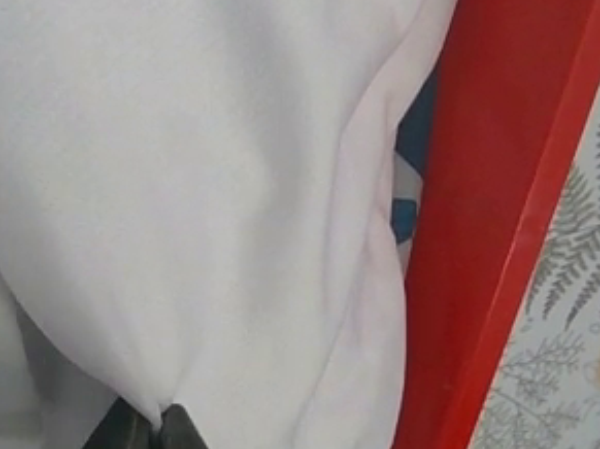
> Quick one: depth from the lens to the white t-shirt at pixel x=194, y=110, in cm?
Its depth is about 15.0cm.
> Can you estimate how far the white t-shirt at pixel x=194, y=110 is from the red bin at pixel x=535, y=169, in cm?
Around 10.8cm.
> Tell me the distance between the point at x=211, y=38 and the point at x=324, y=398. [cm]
They're about 8.8cm apart.
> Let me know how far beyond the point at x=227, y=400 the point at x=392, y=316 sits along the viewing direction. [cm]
The point at x=392, y=316 is 6.5cm farther back.
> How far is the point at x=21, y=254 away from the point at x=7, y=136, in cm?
Best guess: 1.9cm.
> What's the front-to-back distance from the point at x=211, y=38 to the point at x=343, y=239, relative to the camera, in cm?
2.9cm behind.
